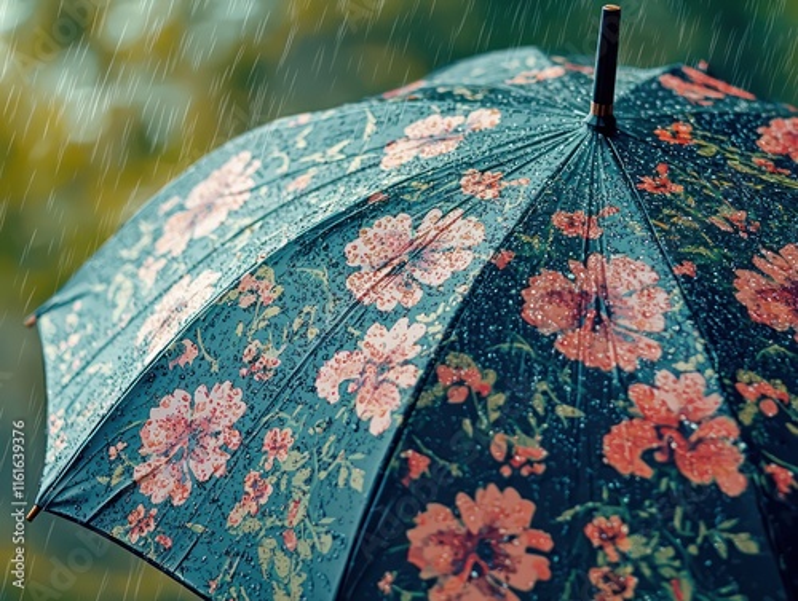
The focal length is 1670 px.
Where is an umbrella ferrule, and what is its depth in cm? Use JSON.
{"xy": [605, 70], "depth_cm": 112.4}
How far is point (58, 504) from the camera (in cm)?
112.3
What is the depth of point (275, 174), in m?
1.255
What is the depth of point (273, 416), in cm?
106.4
